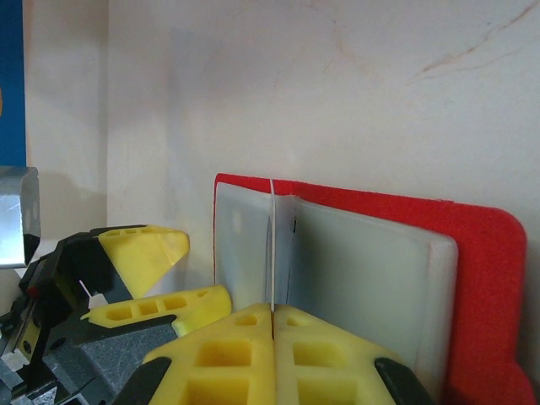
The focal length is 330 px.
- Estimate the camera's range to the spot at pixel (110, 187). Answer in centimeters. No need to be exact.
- The depth is 59 centimeters.
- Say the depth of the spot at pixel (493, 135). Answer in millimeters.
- The camera is 77 millimeters from the spot at pixel (493, 135).
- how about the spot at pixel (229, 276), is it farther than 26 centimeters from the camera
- No
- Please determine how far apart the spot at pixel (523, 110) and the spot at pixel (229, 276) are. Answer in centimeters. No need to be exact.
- 13 centimeters
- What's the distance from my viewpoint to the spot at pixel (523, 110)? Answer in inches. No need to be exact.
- Depth: 3 inches.
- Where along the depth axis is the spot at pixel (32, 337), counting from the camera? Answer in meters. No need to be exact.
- About 0.15 meters from the camera.
